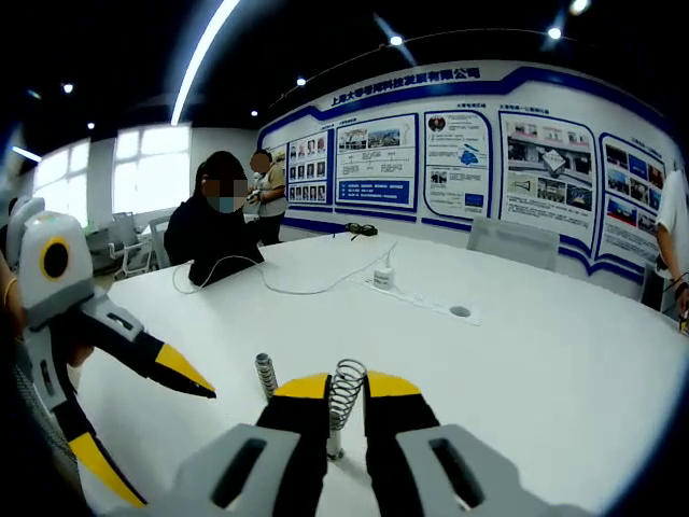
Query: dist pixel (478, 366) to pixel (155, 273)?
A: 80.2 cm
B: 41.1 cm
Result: A: 80.2 cm
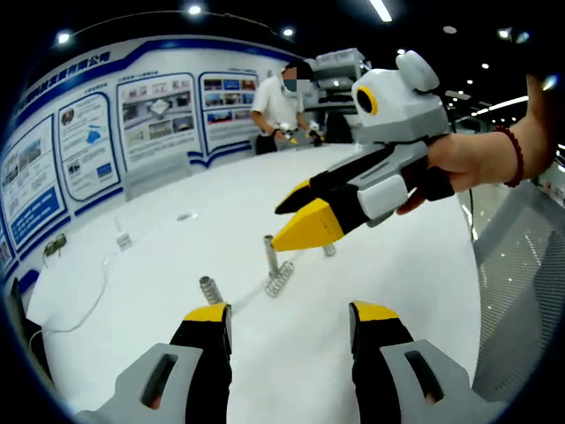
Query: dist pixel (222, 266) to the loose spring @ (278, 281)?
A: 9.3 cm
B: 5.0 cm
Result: A: 9.3 cm
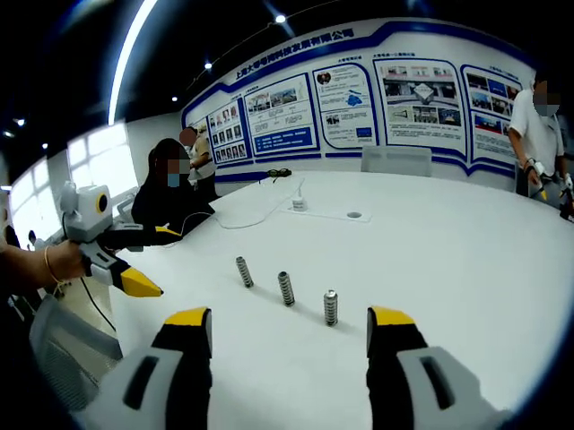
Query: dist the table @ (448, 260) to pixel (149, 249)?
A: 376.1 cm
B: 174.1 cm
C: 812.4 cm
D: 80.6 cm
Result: D: 80.6 cm
